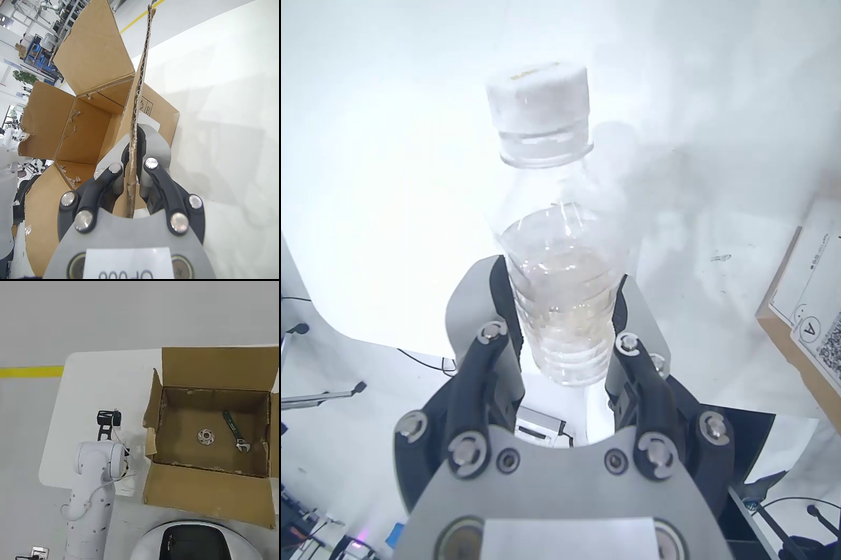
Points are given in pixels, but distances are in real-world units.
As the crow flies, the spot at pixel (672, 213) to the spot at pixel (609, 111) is eight centimetres.
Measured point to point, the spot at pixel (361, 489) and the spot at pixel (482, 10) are three hundred fifty-three centimetres apart.
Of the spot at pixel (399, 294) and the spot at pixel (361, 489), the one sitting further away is the spot at pixel (361, 489).
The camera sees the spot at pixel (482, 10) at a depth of fourteen centimetres.
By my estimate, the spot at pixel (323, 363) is one hundred forty-six centimetres from the camera.
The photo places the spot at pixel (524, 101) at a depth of eight centimetres.
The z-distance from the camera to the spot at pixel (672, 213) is seventeen centimetres.
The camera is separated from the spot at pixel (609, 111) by fifteen centimetres.
